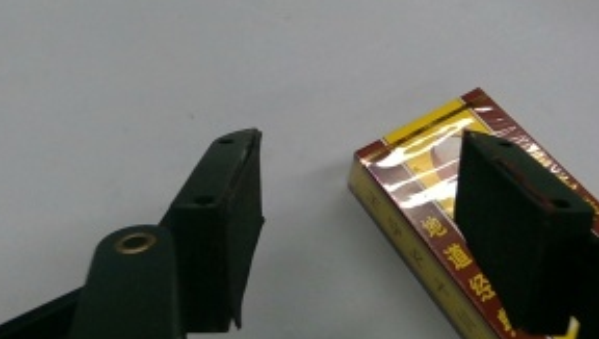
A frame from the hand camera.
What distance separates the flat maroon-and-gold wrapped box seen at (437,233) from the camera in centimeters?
14.4 cm
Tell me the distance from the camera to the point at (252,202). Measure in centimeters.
9.5 cm
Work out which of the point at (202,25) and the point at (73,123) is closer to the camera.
the point at (73,123)
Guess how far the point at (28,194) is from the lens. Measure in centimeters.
17.3 cm
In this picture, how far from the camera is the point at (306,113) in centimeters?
19.2 cm
